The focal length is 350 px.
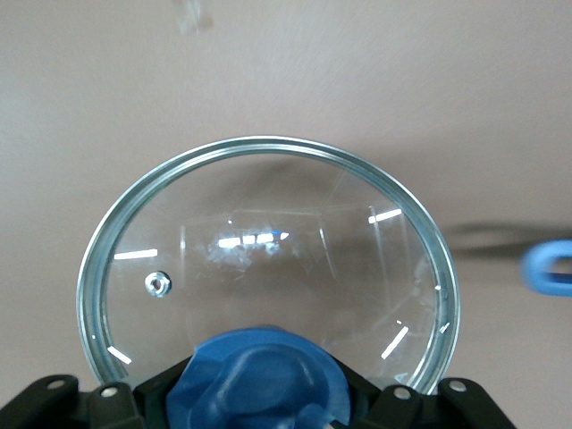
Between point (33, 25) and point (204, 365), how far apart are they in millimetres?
268

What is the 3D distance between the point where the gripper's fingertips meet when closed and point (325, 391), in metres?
0.060

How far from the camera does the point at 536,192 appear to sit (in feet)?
0.830

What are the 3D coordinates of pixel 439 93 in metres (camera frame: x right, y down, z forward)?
(0.104, -0.086, 0.238)

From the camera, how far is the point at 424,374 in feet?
0.563

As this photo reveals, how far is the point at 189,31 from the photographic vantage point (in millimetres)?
235

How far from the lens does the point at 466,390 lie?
10.1cm

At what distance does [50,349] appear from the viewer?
1.048 ft

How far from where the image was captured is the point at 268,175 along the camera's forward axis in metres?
0.256

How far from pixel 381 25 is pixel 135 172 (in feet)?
0.674

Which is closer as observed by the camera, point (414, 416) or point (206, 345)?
point (414, 416)

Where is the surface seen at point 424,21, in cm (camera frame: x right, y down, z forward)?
(8.9, -13.0, 22.6)

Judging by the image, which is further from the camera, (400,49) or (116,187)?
(116,187)

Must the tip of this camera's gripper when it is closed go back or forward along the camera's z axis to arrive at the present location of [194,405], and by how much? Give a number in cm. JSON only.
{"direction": "back", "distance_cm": 7.0}

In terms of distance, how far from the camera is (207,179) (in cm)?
25.5

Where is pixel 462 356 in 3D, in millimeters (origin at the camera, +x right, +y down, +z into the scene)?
(150, 119, 296)

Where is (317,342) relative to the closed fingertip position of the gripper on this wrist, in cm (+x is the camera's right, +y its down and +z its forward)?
(3.4, 3.8, 11.3)

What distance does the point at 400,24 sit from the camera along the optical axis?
22.7 centimetres

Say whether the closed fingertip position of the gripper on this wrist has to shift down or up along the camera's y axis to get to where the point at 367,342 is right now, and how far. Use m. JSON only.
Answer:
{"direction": "down", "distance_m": 0.037}

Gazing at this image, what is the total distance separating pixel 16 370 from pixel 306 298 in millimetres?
291

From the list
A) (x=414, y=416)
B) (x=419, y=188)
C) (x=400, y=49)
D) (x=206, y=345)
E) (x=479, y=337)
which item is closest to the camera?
(x=414, y=416)

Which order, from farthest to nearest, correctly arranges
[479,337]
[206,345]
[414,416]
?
[479,337] → [206,345] → [414,416]

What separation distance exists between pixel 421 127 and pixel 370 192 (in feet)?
0.190

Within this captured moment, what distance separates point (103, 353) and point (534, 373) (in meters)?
0.336

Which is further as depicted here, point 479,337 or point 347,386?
point 479,337

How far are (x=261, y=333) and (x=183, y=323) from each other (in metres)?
0.179

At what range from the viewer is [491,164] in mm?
249
